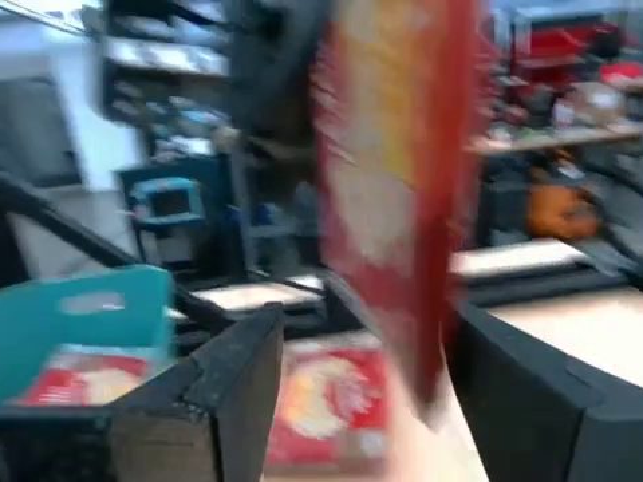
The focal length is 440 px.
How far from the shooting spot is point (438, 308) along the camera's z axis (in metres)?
0.09

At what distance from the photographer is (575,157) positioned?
2913 mm

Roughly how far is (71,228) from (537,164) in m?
3.02

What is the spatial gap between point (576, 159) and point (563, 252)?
2.70m

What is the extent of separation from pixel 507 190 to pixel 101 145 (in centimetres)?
354.3

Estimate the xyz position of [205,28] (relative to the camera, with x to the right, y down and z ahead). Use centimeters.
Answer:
(-5.1, -9.4, 19.0)

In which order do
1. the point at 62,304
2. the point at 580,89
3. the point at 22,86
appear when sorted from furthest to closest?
1. the point at 22,86
2. the point at 580,89
3. the point at 62,304

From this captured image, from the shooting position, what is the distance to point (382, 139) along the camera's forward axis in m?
0.10

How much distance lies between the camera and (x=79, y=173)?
14.146ft

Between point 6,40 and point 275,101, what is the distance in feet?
16.68

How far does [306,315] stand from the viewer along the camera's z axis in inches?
20.83

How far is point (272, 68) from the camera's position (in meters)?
0.17

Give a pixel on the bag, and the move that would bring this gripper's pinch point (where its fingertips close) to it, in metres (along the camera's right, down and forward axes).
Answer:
[398, 201], offset (0.007, -0.028, -0.016)

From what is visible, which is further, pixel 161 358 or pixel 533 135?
pixel 533 135

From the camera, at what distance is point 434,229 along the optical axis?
0.270 ft

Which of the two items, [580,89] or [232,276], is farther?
[580,89]

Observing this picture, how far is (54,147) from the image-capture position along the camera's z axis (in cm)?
423.4

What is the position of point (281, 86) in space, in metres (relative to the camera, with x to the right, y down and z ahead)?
(-0.016, -0.061, 0.171)
